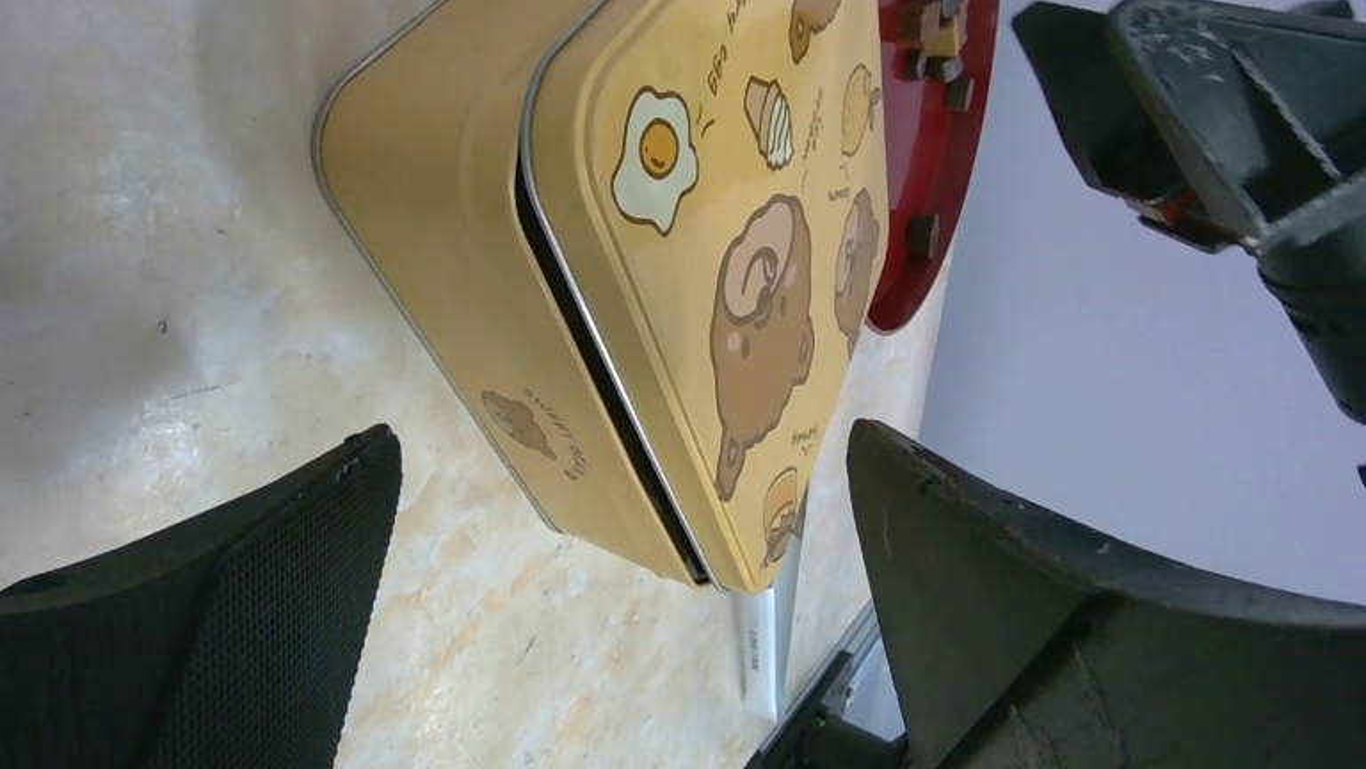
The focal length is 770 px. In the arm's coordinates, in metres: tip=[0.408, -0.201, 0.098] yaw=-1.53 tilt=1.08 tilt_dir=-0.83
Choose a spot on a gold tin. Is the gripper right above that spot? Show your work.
Gold tin: pixel (598, 146)
Spot straight below the gripper: (367, 371)
Error right in the picture ≈ -0.002 m
Error up in the picture ≈ 0.055 m
Picture right, in the arm's axes = (cos(yaw), sin(yaw)) = (cos(-1.53), sin(-1.53)) = (0.041, -0.999)
Picture up, in the arm's axes = (-sin(yaw), cos(yaw)) = (0.999, 0.041)
Move = error right × picture right + error up × picture up = -0.002 × (0.041, -0.999) + 0.055 × (0.999, 0.041) = (0.055, 0.004) m
New position = tip + move = (0.408, -0.201) + (0.055, 0.004) = (0.463, -0.197) m
Length of the move = √(0.055² + 0.004²) = 0.055 m
Lined up (within 0.02 m)? 0.055 ≥ 0.02, so no
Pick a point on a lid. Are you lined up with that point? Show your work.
Lid: pixel (703, 137)
Spot straight below the gripper: (367, 371)
Error right in the picture ≈ 0.041 m
Error up in the picture ≈ 0.057 m
Picture right, in the arm's axes = (cos(yaw), sin(yaw)) = (cos(-1.53), sin(-1.53)) = (0.041, -0.999)
Picture up, in the arm's axes = (-sin(yaw), cos(yaw)) = (0.999, 0.041)
Move = error right × picture right + error up × picture up = 0.041 × (0.041, -0.999) + 0.057 × (0.999, 0.041) = (0.059, -0.039) m
New position = tip + move = (0.408, -0.201) + (0.059, -0.039) = (0.467, -0.240) m
Length of the move = √(0.059² + (-0.039)²) = 0.071 m
Lined up (within 0.02 m)? 0.071 ≥ 0.02, so no
